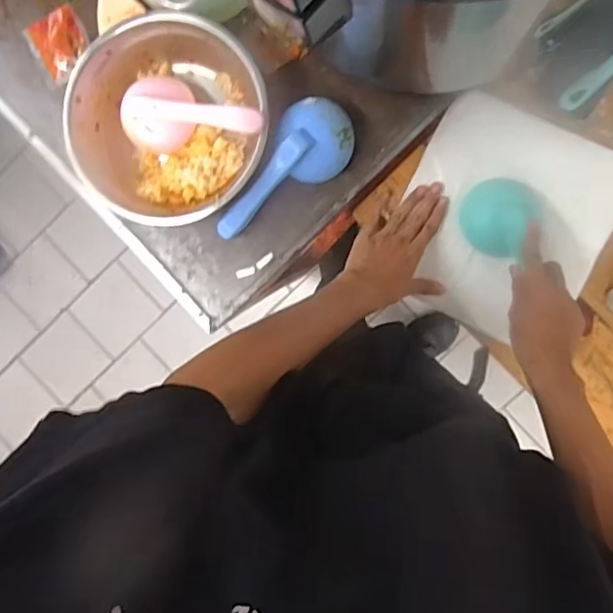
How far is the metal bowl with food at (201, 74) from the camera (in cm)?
64.6
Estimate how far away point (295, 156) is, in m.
0.61
